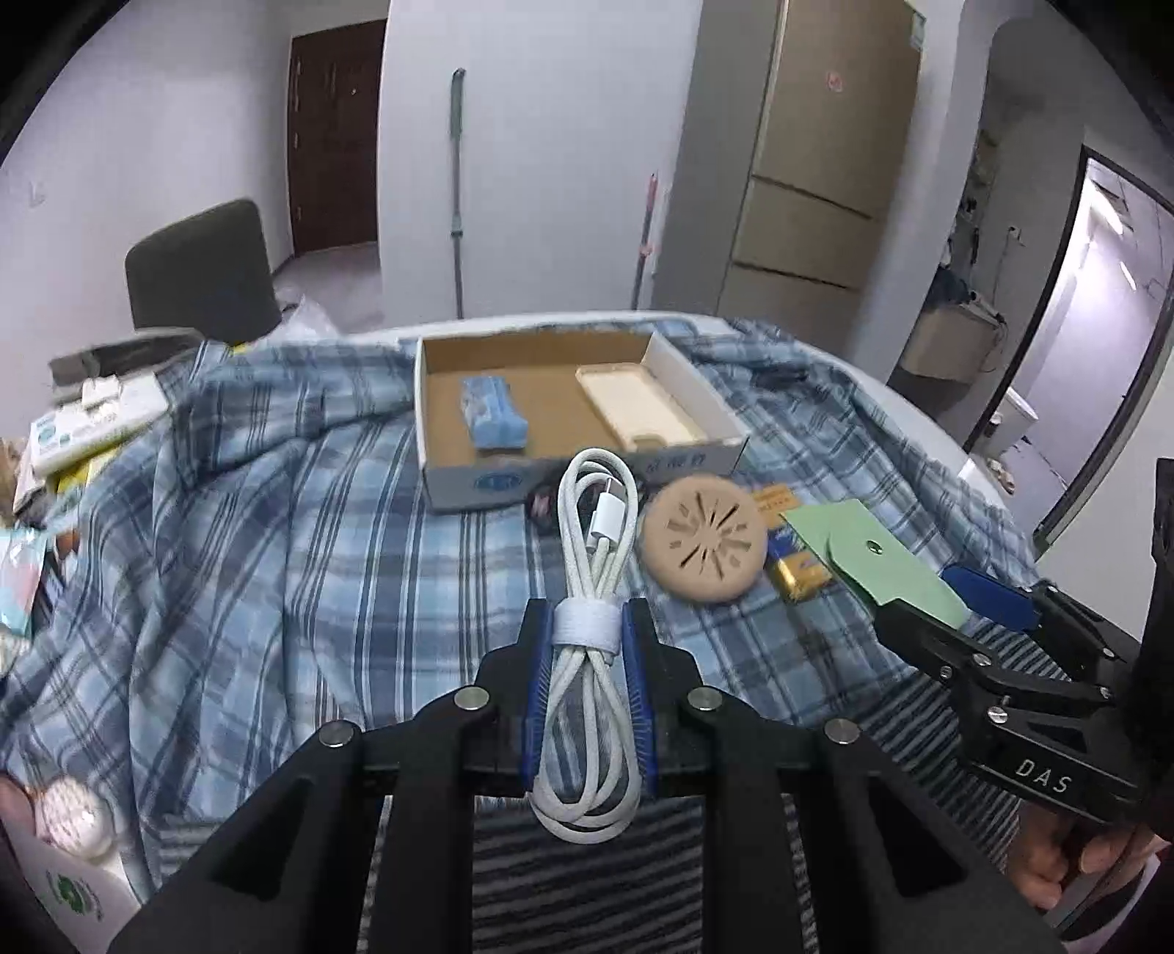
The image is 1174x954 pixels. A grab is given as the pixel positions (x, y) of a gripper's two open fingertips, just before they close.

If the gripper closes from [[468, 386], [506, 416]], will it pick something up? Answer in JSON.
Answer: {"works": false, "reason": "too_narrow"}

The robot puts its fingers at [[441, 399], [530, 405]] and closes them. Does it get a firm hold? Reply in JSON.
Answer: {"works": true}

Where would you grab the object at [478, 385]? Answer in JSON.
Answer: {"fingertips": [[439, 412], [539, 414]]}

